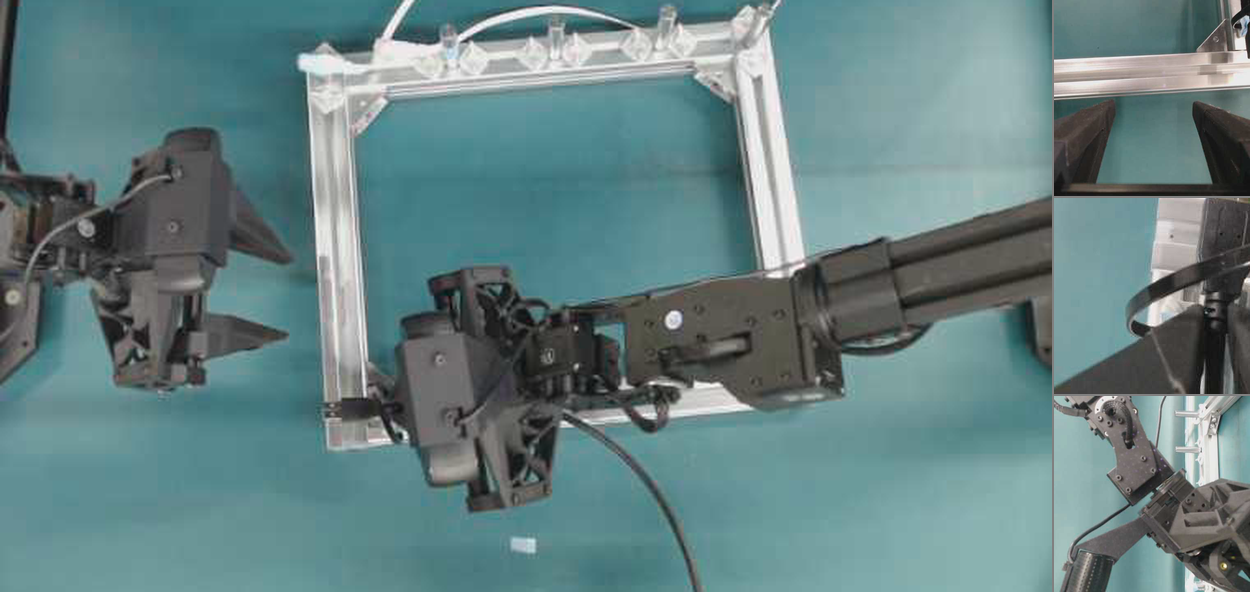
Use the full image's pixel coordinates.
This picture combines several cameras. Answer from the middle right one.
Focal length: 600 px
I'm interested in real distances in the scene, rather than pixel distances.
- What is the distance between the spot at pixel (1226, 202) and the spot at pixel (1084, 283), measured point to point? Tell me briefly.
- ~8.1 cm
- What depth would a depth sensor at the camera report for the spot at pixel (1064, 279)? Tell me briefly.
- About 22.2 cm.
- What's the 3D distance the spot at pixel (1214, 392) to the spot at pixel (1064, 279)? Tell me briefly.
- That's roughly 9.0 cm.
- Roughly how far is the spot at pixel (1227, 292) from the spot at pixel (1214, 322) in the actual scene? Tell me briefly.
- That's roughly 0.8 cm.
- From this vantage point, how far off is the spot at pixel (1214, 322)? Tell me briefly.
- That's 15.6 cm.
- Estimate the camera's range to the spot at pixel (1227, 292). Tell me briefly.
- Around 15.6 cm.
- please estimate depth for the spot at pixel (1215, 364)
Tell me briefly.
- I'd estimate 15.4 cm.
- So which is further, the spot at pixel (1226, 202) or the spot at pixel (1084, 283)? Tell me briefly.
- That would be the spot at pixel (1084, 283).
